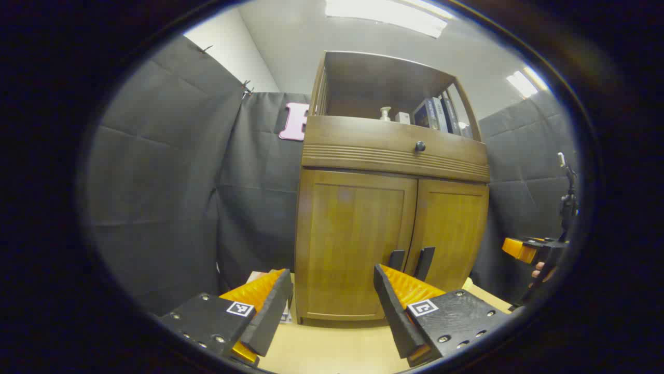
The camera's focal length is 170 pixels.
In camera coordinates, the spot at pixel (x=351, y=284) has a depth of 38.4 cm.
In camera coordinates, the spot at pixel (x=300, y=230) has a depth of 39.3 cm.
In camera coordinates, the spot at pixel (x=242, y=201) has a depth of 108.6 cm.
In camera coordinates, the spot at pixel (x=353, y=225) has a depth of 38.5 cm.
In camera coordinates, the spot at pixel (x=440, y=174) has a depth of 36.7 cm.
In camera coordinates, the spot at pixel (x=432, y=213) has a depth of 36.5 cm.
